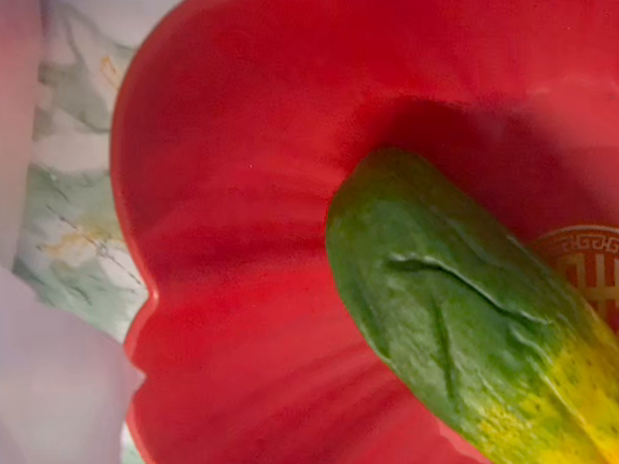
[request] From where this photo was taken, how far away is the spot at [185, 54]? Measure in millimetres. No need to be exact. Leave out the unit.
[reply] 130
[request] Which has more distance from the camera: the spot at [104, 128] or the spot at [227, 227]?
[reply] spot at [104, 128]
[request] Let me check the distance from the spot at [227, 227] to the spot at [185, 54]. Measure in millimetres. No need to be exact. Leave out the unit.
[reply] 48
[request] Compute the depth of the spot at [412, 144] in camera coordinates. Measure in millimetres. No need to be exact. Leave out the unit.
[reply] 161
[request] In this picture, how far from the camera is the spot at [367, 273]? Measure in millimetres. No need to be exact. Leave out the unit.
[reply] 140
